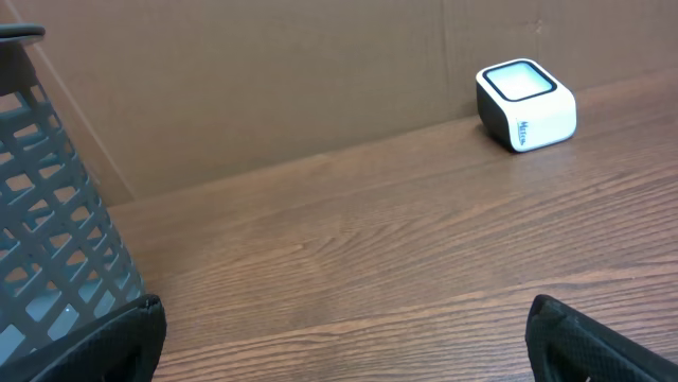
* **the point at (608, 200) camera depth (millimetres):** 338
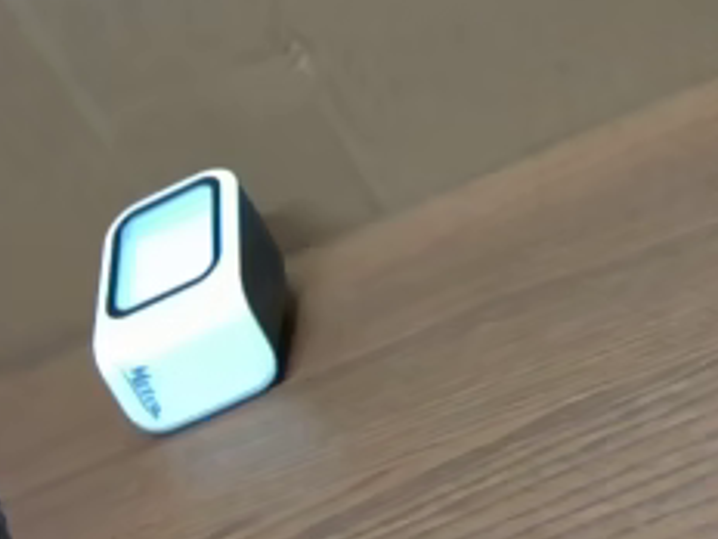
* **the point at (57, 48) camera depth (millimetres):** 643
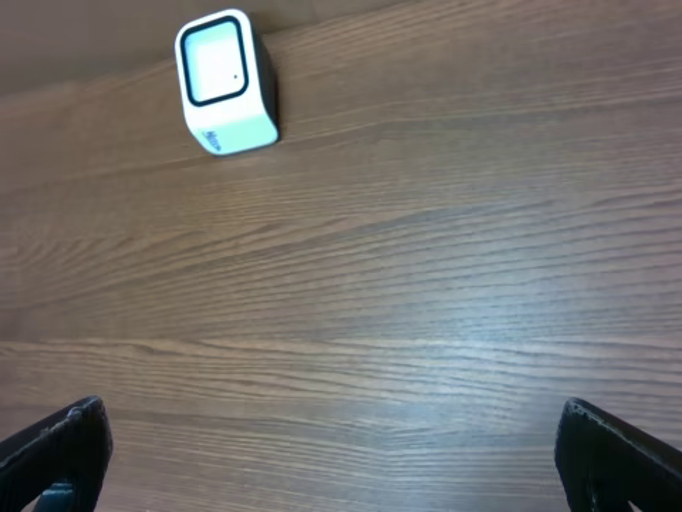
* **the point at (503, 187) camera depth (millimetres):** 421
